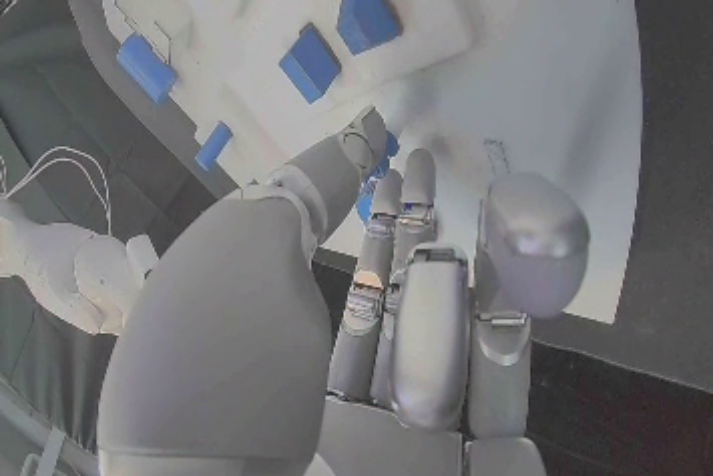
The span of the blue block @ (x=312, y=65) from edge to edge is 20 mm.
The blue block @ (x=312, y=65) is at a depth of 105 mm.
